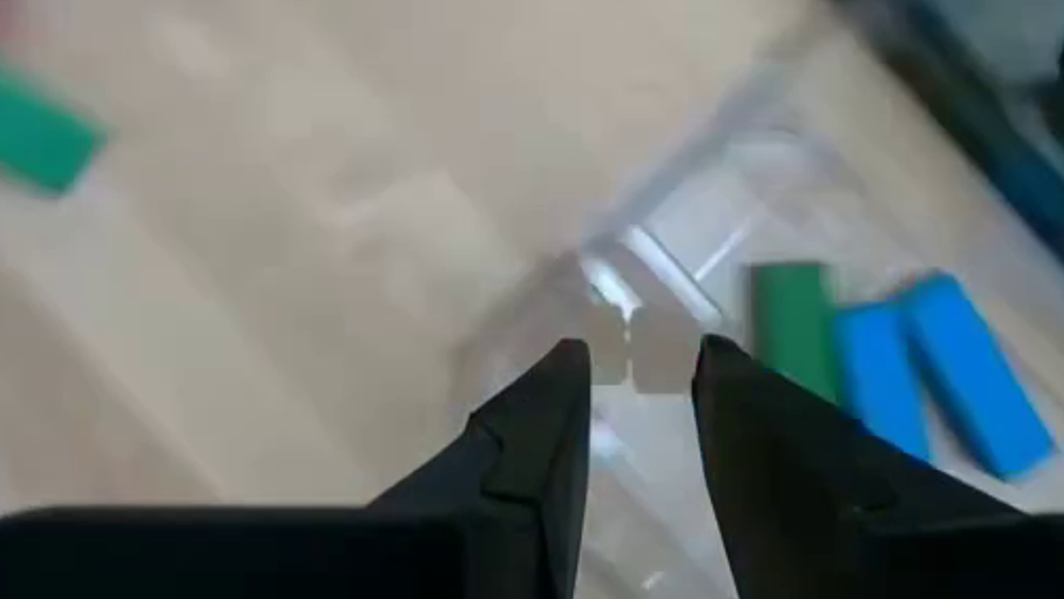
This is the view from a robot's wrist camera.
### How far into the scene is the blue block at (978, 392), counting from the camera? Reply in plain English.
In camera coordinates, the blue block at (978, 392) has a depth of 0.246 m.

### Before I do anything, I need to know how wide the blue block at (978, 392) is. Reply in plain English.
The physical width of the blue block at (978, 392) comes out to 0.026 m.

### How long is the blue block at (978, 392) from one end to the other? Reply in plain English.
End to end, the blue block at (978, 392) spans about 0.076 m.

